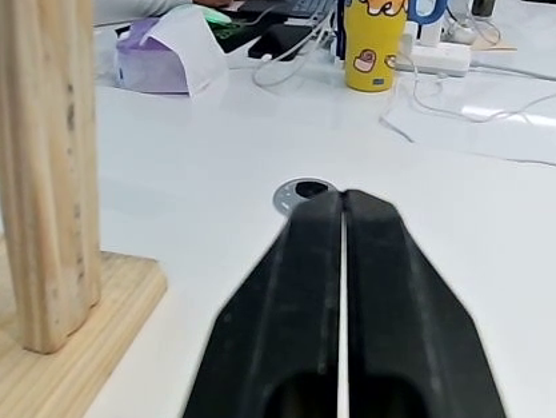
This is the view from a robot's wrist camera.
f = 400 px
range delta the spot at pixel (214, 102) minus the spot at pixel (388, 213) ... 444 millimetres
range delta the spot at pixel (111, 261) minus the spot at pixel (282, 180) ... -113 millimetres
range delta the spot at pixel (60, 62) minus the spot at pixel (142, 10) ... -677 millimetres
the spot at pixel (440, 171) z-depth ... 379 millimetres
